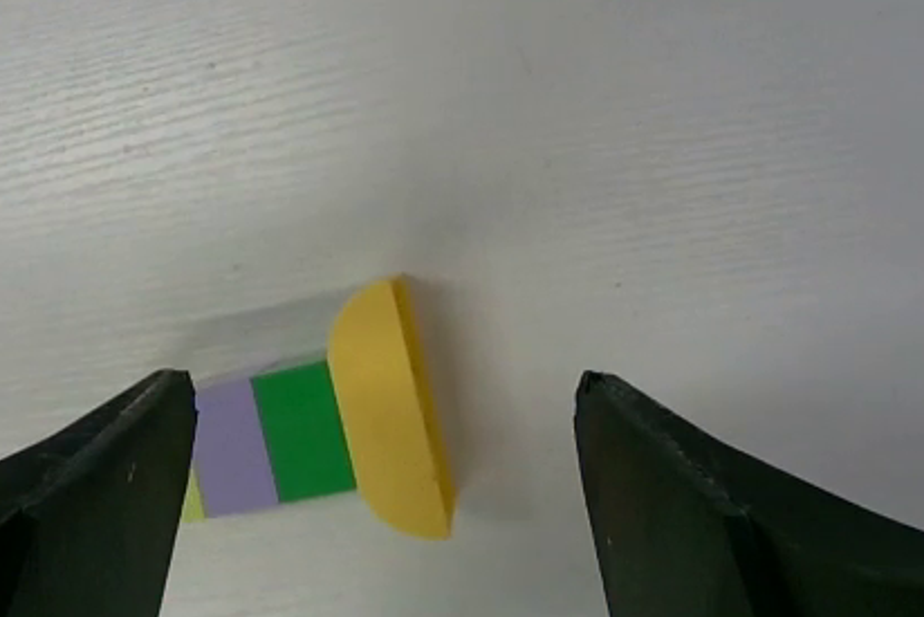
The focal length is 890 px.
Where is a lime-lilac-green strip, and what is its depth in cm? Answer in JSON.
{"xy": [294, 400], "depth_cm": 21.2}
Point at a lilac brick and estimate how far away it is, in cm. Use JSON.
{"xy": [232, 452], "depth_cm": 21.3}
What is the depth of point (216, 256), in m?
0.244
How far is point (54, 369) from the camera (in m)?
0.251
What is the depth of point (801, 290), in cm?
22.5
